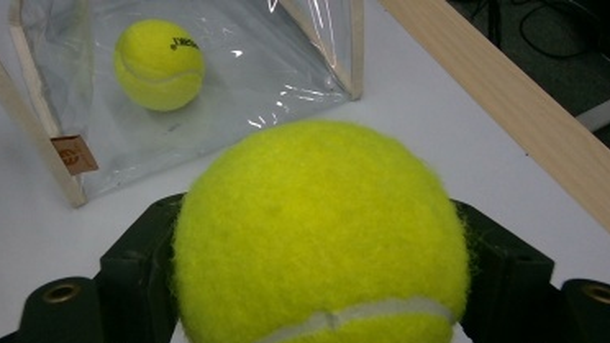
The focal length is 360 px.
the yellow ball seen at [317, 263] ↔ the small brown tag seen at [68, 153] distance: 22.3 centimetres
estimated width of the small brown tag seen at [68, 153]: 1.8 centimetres
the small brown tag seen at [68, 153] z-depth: 22.7 centimetres
